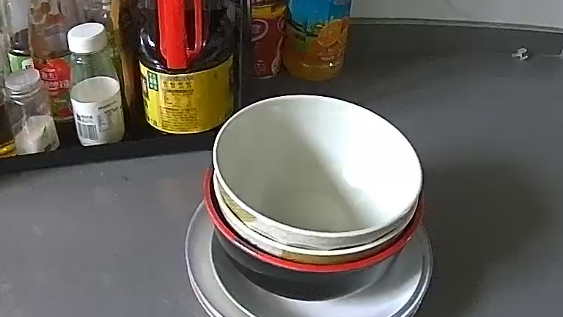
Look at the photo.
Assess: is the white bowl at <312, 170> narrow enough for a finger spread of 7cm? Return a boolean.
false

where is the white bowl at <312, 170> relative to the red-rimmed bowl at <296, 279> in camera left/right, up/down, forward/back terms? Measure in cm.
1.1 to the right; 8.6 up; 9.0 forward

